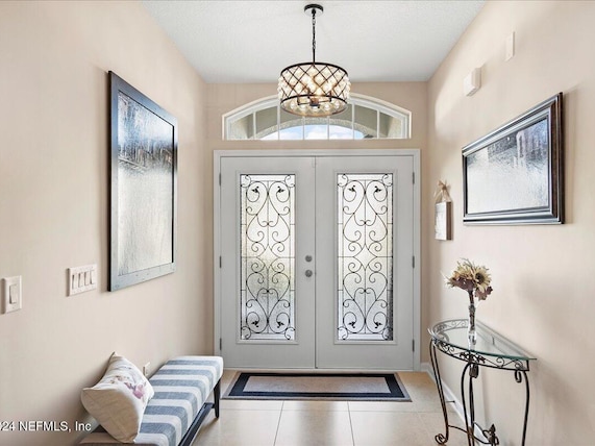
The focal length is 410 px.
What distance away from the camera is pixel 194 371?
2687 mm

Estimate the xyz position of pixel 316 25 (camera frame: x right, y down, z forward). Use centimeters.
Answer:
(13, -137, 286)

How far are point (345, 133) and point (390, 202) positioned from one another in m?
0.79

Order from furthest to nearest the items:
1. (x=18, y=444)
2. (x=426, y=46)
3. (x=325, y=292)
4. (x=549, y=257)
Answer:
(x=325, y=292), (x=426, y=46), (x=549, y=257), (x=18, y=444)

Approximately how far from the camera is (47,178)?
5.57 feet

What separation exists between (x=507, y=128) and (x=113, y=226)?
215 cm

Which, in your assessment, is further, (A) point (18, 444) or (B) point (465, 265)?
(B) point (465, 265)

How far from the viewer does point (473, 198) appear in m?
2.70

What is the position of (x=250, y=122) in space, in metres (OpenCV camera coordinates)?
(-0.46, -0.99, 4.06)

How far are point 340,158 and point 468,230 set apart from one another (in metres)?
1.46

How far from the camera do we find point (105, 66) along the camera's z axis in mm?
2167

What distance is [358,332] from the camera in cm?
390

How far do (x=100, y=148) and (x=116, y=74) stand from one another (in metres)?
0.46

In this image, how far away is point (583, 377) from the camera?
160 cm

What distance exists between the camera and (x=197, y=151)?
375cm

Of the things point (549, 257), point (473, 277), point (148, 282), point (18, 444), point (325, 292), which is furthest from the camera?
point (325, 292)

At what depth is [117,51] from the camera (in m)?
2.29

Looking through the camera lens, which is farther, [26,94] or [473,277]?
[473,277]

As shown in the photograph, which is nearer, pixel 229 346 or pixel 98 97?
pixel 98 97

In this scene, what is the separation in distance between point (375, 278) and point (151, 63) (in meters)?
2.58

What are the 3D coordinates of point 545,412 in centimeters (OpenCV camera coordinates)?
(115, 88, 188)

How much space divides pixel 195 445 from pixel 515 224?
7.56ft

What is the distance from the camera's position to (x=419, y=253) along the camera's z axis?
3.85m
